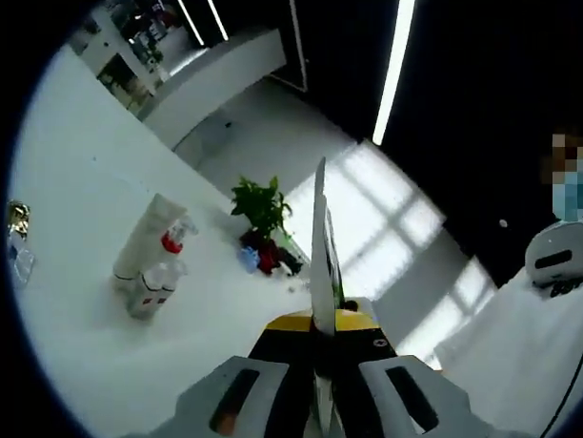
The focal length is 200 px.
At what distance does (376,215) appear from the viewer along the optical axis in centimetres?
237.2

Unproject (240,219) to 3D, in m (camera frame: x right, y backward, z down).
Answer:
(-0.305, -1.183, -0.001)

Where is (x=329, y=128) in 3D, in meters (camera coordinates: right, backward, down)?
(0.540, -2.811, -1.378)

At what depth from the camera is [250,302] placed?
0.64m

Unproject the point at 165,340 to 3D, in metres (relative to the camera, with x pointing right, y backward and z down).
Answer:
(-0.217, -0.240, 0.194)

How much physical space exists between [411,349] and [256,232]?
2.33 m

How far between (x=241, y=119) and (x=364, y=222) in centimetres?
251.2

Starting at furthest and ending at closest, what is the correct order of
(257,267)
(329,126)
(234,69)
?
(329,126)
(234,69)
(257,267)

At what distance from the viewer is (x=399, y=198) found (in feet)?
7.83

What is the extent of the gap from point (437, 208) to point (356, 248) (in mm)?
1342

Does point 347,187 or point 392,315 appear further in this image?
point 347,187

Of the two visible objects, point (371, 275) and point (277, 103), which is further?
point (277, 103)

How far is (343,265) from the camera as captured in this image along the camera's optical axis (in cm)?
225.6

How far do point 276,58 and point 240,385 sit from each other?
3.33 meters

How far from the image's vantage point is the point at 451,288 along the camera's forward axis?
1910 millimetres

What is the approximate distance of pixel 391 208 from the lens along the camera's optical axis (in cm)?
236.9

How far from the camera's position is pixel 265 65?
231.4 centimetres

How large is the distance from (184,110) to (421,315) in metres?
4.07

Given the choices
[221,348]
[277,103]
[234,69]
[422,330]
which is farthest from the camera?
[277,103]

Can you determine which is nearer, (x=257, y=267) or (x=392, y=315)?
(x=257, y=267)

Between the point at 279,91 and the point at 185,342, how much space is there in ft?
12.54

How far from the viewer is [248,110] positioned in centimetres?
304.7

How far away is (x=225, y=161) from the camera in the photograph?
2825 mm
